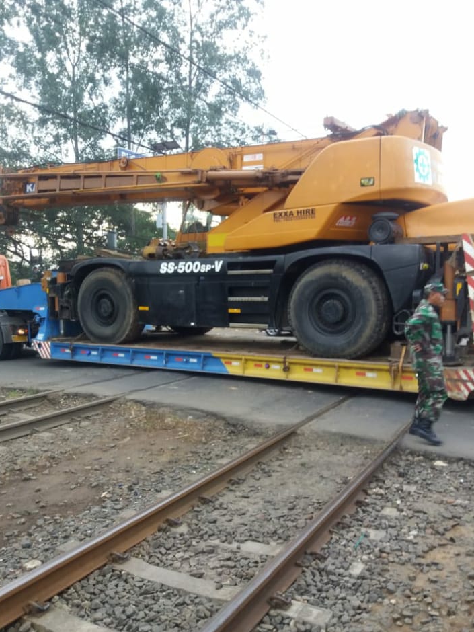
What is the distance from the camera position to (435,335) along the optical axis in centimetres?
597

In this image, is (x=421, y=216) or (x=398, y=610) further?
(x=421, y=216)

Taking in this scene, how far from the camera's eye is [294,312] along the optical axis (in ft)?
28.2

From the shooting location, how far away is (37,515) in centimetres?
424

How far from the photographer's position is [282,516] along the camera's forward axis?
4.16 m

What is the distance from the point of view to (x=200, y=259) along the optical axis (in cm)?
970

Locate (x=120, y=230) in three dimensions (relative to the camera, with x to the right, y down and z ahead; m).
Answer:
(-5.49, -4.01, 26.63)

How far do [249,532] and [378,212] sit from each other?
612 cm

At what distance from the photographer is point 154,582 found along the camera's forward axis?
3.27 m

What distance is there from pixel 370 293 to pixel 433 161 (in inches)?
95.9

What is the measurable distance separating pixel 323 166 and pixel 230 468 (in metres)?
5.17

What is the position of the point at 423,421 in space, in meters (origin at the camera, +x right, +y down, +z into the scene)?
(1.99, 1.13, 5.95)

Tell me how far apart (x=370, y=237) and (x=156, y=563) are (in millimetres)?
5895

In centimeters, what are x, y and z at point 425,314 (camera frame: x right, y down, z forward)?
(202, -1, 600)

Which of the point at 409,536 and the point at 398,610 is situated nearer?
the point at 398,610

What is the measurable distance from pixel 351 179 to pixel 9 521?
627cm

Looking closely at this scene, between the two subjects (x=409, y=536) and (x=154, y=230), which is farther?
(x=154, y=230)

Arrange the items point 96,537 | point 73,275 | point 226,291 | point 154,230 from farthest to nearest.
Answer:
point 154,230
point 73,275
point 226,291
point 96,537

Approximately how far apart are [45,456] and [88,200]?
24.1 ft

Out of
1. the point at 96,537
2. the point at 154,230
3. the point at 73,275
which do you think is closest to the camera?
the point at 96,537

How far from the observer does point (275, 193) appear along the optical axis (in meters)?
9.76

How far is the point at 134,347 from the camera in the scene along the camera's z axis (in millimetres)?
10382

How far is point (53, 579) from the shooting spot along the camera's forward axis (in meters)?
3.18
